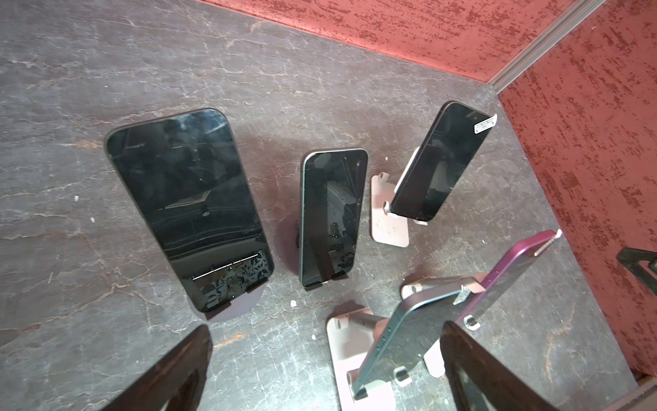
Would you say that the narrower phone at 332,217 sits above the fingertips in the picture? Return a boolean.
True.
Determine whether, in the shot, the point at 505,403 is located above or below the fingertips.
Below.
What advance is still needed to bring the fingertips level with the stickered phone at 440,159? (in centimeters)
About 21.8 cm.
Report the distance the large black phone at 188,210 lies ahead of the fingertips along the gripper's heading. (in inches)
About 3.2 in.
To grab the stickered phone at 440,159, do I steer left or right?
Right.
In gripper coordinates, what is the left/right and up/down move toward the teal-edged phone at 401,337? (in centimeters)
Right: 5.5 cm and down: 6.9 cm.
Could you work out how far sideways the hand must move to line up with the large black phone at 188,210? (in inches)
Left: 3.9 in.
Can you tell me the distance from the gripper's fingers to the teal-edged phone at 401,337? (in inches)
About 3.9 in.
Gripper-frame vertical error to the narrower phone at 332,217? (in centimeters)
Down: 3.1 cm.
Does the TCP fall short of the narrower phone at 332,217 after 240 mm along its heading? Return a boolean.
False
